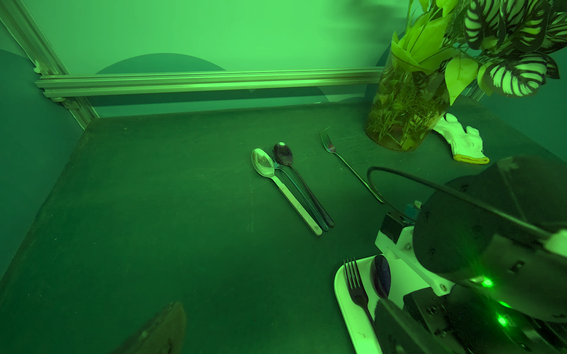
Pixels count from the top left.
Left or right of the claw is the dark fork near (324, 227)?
right
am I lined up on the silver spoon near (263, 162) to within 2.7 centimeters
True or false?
false
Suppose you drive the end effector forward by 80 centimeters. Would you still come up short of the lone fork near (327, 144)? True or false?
false
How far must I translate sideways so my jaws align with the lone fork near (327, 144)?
right by 11 centimeters
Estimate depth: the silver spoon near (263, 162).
39 centimeters
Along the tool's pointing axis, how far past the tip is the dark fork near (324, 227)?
21 centimeters
